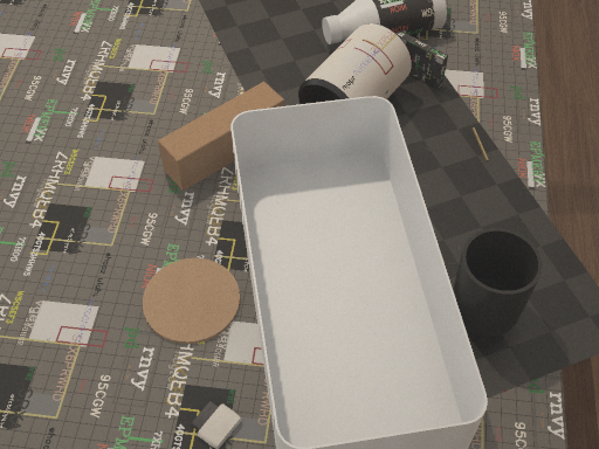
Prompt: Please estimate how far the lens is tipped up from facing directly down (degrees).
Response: 36 deg.

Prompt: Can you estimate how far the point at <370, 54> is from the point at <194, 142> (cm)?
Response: 19.7 centimetres.

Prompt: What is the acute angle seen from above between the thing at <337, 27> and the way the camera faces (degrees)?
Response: 71 deg.

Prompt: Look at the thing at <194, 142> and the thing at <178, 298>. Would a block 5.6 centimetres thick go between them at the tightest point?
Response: Yes.

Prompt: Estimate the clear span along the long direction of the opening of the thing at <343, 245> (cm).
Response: 32.5 centimetres.

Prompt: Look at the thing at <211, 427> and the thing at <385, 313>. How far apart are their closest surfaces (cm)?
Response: 2.4 centimetres.

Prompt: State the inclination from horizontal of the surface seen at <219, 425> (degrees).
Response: 0 deg.

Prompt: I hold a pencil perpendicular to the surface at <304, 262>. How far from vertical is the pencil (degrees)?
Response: 0 deg.

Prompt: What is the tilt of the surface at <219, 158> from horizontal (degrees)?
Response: 90 deg.

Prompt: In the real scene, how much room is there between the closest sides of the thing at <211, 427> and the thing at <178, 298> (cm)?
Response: 5.7 centimetres.

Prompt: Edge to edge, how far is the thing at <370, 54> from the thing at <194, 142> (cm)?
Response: 1.8 centimetres.

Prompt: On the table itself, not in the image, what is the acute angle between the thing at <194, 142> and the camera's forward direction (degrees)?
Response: 52 deg.

